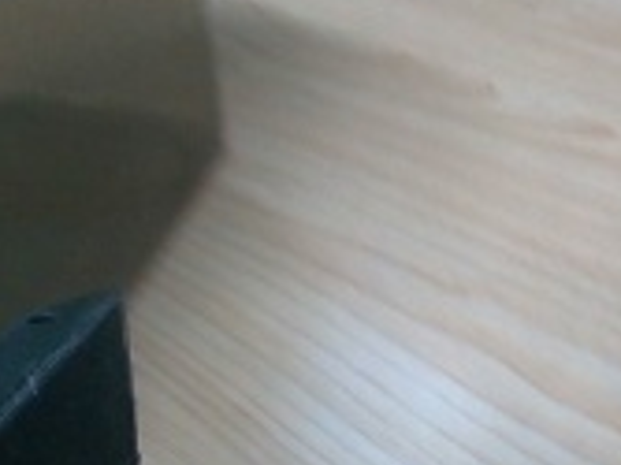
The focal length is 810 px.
How far away from the viewer does the spot at (x=541, y=306) sit? Use centimeters. Digits only.
24.0

How much more distant from the viewpoint is the spot at (x=143, y=269) than the spot at (x=321, y=358)? Use centimeters. Digits only.
3.6

What depth would a depth sensor at the camera report for the spot at (x=593, y=396)? Use centimeters. Digits only.
21.6

Estimate how far from the lens the spot at (x=552, y=210) is. Use centimeters. Digits only.
26.8

what's the real distance the spot at (x=552, y=210) to the spot at (x=433, y=284)
Use centimeters. Digits only.
5.2

Quick sanity check: the spot at (x=433, y=284) more than 20 centimetres out from the camera? Write 1 for yes and 0 for no.
1

What's the camera's distance to the spot at (x=329, y=50)? Use centimeters. Digits only.
35.4

I want to know how far the spot at (x=593, y=396) is from the spot at (x=541, y=306). Use centimeters. Digits only.
3.4

